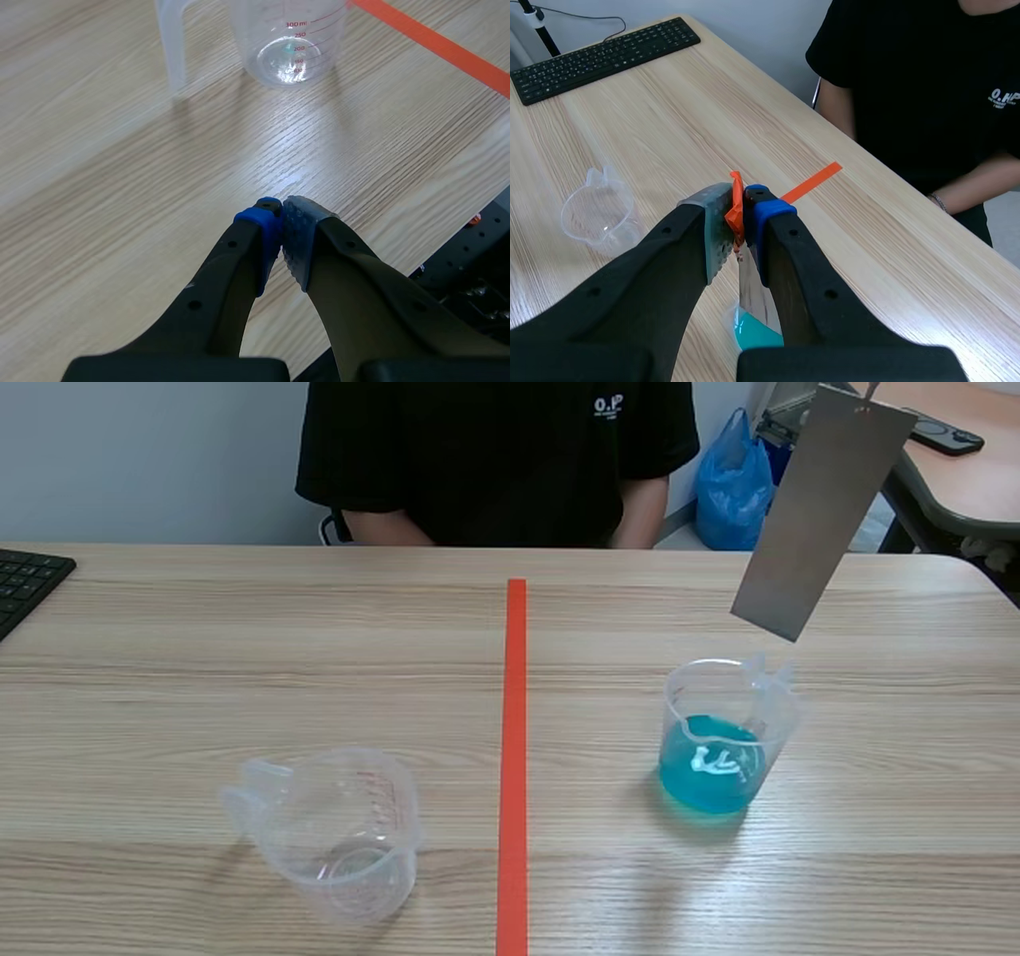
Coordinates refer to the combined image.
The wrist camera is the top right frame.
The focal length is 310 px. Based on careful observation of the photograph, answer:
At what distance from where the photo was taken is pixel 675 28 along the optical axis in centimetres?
78.9

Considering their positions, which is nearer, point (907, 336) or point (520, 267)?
point (907, 336)

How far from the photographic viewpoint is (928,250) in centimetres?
46.9

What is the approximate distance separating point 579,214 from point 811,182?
0.36 m

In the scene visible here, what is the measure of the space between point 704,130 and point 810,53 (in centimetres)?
31.3

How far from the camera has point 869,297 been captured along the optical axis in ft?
1.41

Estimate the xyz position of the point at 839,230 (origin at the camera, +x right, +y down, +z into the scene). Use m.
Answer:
(0.109, 0.064, 0.488)

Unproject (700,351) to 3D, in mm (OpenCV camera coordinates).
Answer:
(-88, 206, 393)

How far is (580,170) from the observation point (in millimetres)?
552

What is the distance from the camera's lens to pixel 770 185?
0.54 m

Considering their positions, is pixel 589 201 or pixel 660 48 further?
pixel 660 48

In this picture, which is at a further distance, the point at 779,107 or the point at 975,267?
the point at 779,107

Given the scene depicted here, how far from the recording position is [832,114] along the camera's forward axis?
0.74 m

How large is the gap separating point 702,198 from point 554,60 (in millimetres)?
823

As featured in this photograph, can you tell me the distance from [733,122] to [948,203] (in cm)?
47.9

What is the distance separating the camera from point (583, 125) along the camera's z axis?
61.4 centimetres

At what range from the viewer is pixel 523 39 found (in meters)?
0.99
